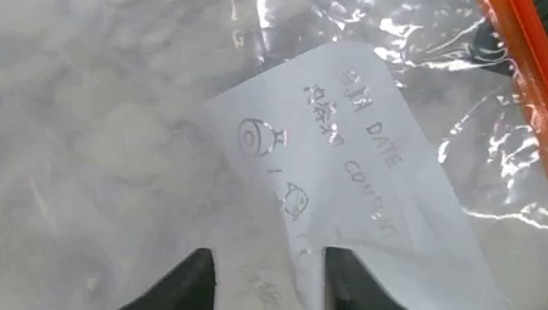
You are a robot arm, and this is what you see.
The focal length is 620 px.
Say the depth of the surface at 264,270. I need it in cm.
=> 34.3
How far off is the surface at 73,203 from whoever took this picture (cm)?
=> 29.9
How far does the camera sit from the surface at 159,162 (cm)?
=> 32.2
So how far away from us is the surface at 177,75 in this picture (cm)?
=> 33.1
Is the distance from the camera to the surface at 101,286 smaller than the distance from the camera to the surface at 227,52? True or false?
=> True.
Say how far the surface at 73,203 is from the surface at 264,270. I need it in cm.
=> 10.8
Estimate how far from the lens the surface at 93,38 is. I need it in cm.
=> 31.2
Report the point-to-point distance between the surface at 227,52 and the surface at 101,286. I need it in cm.
=> 14.1
